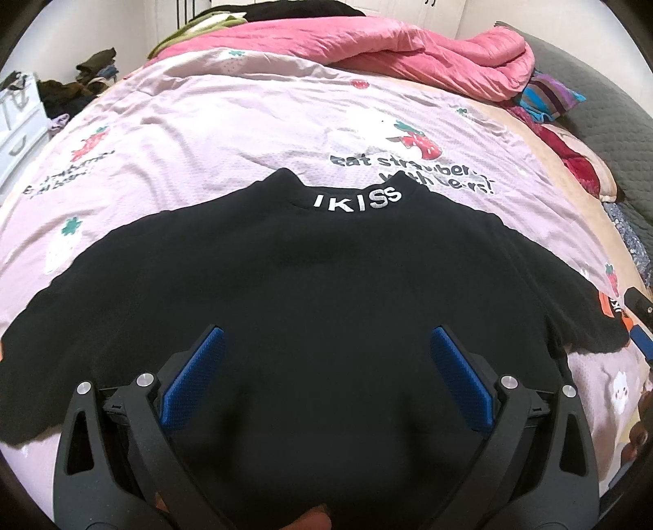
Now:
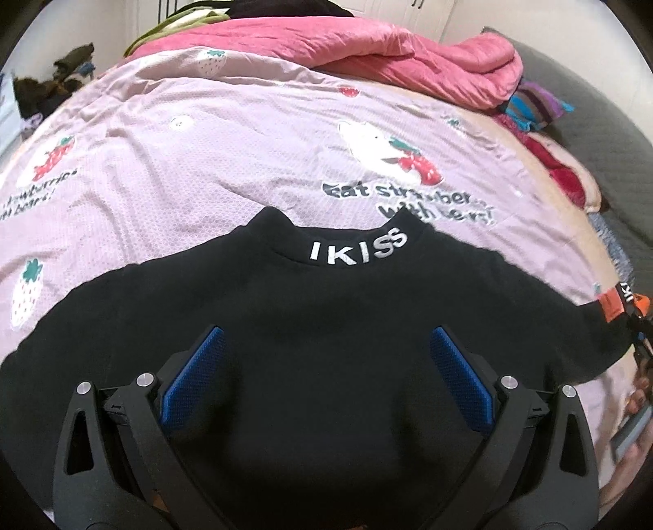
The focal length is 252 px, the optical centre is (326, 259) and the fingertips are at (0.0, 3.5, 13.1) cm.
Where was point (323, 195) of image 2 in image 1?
[329, 164]
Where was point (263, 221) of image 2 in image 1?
[275, 177]
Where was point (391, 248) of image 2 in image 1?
[385, 201]
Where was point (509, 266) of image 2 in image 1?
[507, 230]
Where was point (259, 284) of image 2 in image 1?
[268, 224]
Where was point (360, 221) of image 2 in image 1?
[361, 184]
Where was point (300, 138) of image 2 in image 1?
[313, 122]
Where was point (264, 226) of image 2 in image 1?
[276, 181]
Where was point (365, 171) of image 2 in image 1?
[368, 146]
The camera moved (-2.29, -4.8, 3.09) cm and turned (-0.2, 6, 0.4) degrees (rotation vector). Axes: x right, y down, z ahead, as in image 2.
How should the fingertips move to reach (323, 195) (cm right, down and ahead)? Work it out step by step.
In image 1: (329, 164)
Lens distortion: too large to triangulate
Depth ≈ 24.6 cm
Right of the camera ≈ -0.3 cm
Down from the camera ≈ -6.4 cm
Offset = (right, down, depth) - fingertips = (-0.3, -6.4, 24.6) - (0.0, 3.5, 13.1) = (-0.3, -9.9, 11.5) cm
Would closing now pinch that exact spot? no
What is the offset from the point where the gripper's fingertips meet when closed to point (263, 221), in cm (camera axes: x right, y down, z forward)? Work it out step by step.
In image 1: (275, 177)
Lens distortion: too large to triangulate
Depth ≈ 19.2 cm
Right of the camera ≈ -5.0 cm
Down from the camera ≈ -3.0 cm
Offset = (right, down, depth) - fingertips = (-5.0, -3.0, 19.2) - (0.0, 3.5, 13.1) = (-5.0, -6.5, 6.1) cm
Would closing now pinch that exact spot? no
